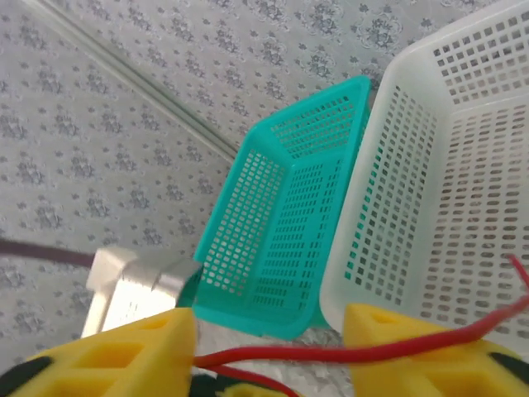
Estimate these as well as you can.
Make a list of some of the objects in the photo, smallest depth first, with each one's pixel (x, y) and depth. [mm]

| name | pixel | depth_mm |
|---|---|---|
| white metal device | [128, 286] | 116 |
| white plastic basket | [436, 201] | 368 |
| teal plastic basket | [264, 248] | 555 |

